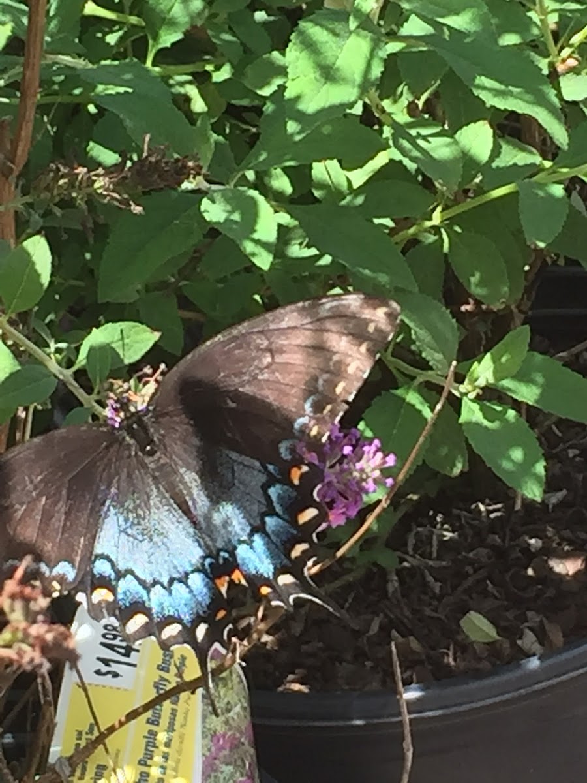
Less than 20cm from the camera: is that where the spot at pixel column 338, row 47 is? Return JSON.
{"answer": false}

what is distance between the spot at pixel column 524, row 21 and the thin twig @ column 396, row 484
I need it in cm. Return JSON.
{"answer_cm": 13.0}

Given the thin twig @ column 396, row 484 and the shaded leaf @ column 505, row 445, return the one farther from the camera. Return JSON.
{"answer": "shaded leaf"}

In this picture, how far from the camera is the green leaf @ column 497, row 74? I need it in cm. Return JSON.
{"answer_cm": 40.2}

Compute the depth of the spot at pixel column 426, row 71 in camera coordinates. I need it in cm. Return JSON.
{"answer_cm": 45.6}

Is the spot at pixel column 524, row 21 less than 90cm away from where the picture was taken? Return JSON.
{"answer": true}

